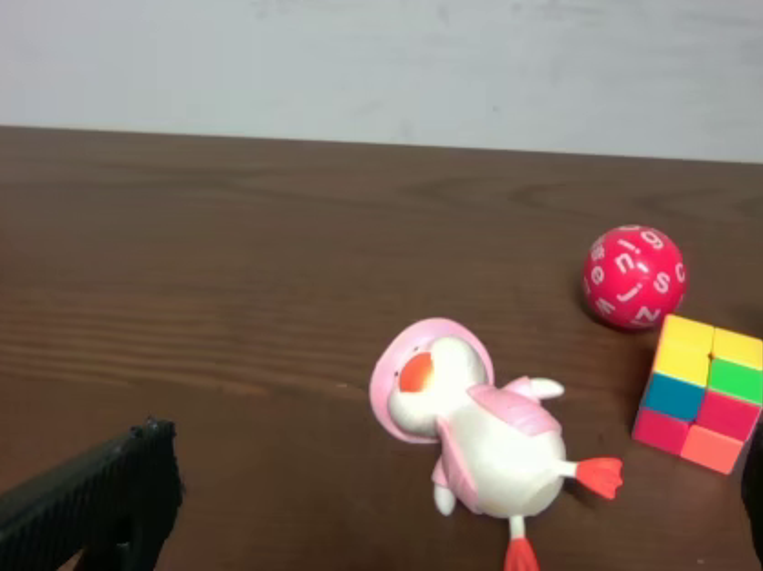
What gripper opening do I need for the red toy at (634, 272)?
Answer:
5.9 cm
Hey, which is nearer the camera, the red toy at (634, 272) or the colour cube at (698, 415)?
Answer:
the colour cube
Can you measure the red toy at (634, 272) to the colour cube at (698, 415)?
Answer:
9.3 cm
